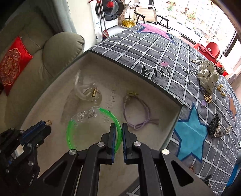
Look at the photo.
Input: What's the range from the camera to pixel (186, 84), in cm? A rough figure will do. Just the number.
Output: 17
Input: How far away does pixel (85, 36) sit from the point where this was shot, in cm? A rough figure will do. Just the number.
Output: 79
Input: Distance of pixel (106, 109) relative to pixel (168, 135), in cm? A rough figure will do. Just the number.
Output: 10
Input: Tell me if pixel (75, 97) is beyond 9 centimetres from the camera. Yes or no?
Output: Yes.
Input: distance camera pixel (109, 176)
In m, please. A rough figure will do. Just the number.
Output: 0.11
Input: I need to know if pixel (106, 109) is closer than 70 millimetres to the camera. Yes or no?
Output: No.
